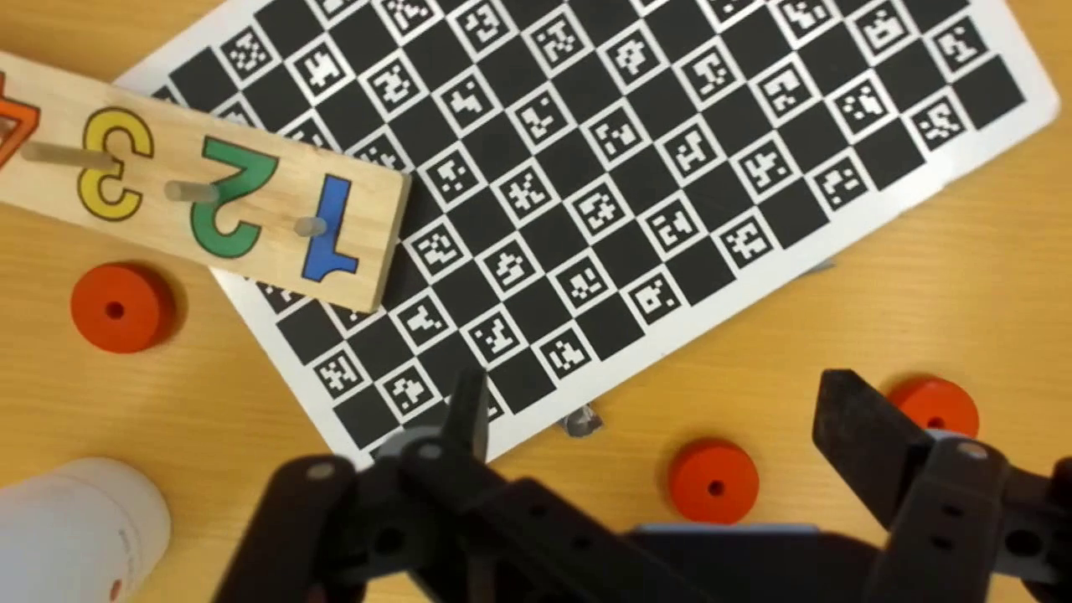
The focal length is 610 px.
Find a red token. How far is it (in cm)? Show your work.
Pixel: (121, 296)
Edges: (123, 264), (123, 353)
Size in the image = 353 - 264 = 89 px
Real size: about 3.6 cm
Distance from the camera = focal length * real size / size in the image = 610 * 3.6 / 89 = 24.7 cm
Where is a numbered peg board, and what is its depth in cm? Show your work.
Pixel: (285, 181)
Edges: (167, 252), (208, 114)
Size in the image = sqrt((208 - 167)^2 + (252 - 114)^2) = 144 px
Real size: about 5.3 cm
Distance from the camera = focal length * real size / size in the image = 610 * 5.3 / 144 = 22.5 cm
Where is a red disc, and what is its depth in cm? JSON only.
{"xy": [928, 399], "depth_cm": 24.9}
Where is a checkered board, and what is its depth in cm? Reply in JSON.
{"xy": [657, 147], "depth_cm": 22.8}
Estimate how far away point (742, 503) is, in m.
0.256
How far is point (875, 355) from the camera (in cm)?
25.7
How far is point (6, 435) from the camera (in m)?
0.262
